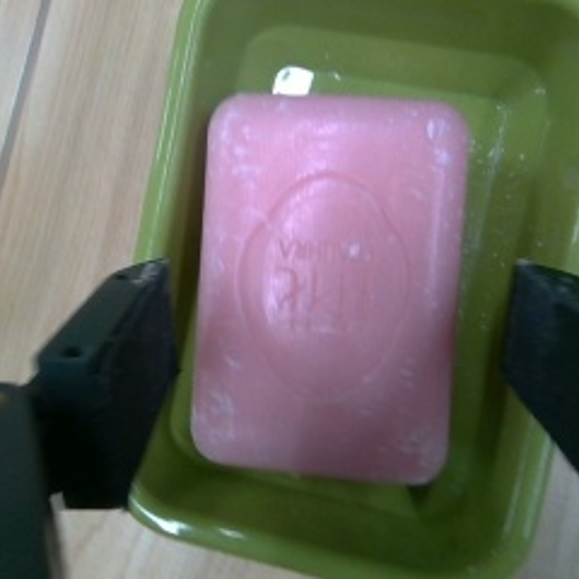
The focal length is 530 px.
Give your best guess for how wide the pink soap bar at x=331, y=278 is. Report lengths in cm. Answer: 5.0 cm
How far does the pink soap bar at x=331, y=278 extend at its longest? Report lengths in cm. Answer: 7.1 cm
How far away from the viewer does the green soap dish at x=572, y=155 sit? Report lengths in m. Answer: 0.104 m
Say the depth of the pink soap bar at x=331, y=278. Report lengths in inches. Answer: 3.8 in
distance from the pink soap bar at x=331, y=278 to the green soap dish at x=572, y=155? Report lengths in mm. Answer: 55 mm
